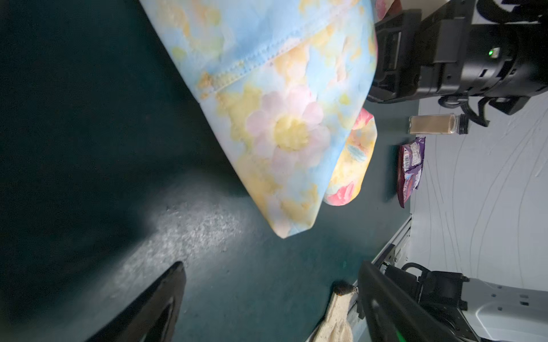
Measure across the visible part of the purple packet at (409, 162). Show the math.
Physical span ~ 12.8 cm
Edges: (406, 200), (412, 141)
Span in pixels = sqrt((412 - 406)**2 + (200 - 141)**2) = 59 px
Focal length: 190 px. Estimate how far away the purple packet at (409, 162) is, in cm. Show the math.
Distance from the camera = focal length * physical span / span in pixels = 190 * 12.8 / 59 = 41.2 cm
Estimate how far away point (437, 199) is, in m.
0.544
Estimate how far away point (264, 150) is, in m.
0.110
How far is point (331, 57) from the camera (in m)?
0.110
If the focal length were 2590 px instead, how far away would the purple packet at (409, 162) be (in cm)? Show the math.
Distance from the camera = focal length * physical span / span in pixels = 2590 * 12.8 / 59 = 561.9 cm
